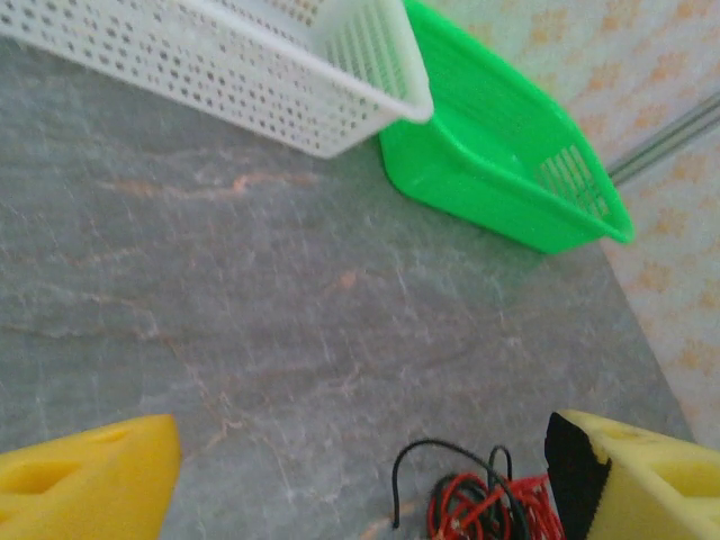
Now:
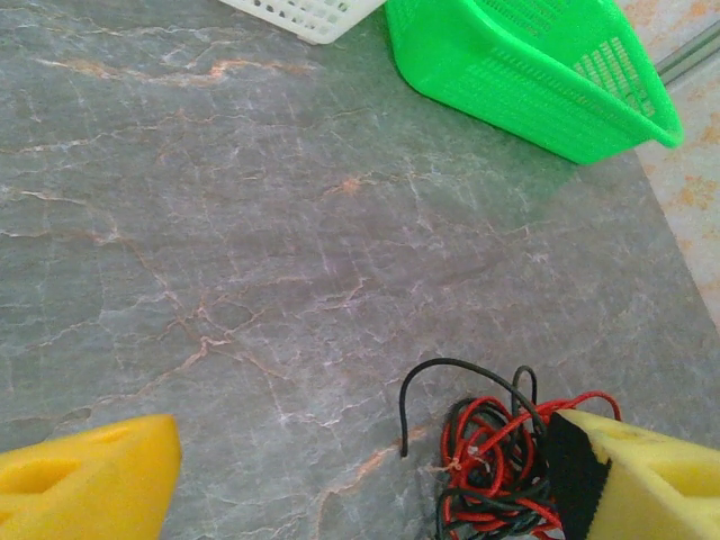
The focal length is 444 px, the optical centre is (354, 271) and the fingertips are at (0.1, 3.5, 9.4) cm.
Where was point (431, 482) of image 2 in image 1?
out of view
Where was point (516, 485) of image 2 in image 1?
out of view
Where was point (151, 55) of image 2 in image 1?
[186, 174]
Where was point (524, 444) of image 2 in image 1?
[502, 519]
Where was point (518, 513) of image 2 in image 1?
out of view
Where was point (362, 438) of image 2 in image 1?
[358, 512]
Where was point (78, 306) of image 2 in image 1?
[124, 393]
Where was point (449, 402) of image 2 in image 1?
[434, 479]
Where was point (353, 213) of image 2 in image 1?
[350, 305]
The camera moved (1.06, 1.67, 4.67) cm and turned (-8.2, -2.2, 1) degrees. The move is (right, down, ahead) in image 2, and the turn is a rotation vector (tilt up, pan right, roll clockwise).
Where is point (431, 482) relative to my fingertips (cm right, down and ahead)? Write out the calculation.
Same point in image 1: out of view, so can't triangulate
Depth by eye ≈ 24.9 cm
Right of the camera ≈ 4.3 cm
Down from the camera ≈ 12.0 cm
Offset = (right, down, depth) − fingertips = (4.3, 12.0, 24.9) − (0.1, 3.5, 9.4) = (4.2, 8.5, 15.5) cm
Would closing now pinch that exact spot? no
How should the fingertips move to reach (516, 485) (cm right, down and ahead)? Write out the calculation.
Same point in image 1: out of view, so can't triangulate
Depth by eye ≈ 24.2 cm
Right of the camera ≈ 8.9 cm
Down from the camera ≈ 11.8 cm
Offset = (right, down, depth) − fingertips = (8.9, 11.8, 24.2) − (0.1, 3.5, 9.4) = (8.8, 8.3, 14.8) cm
Would closing now pinch that exact spot? no
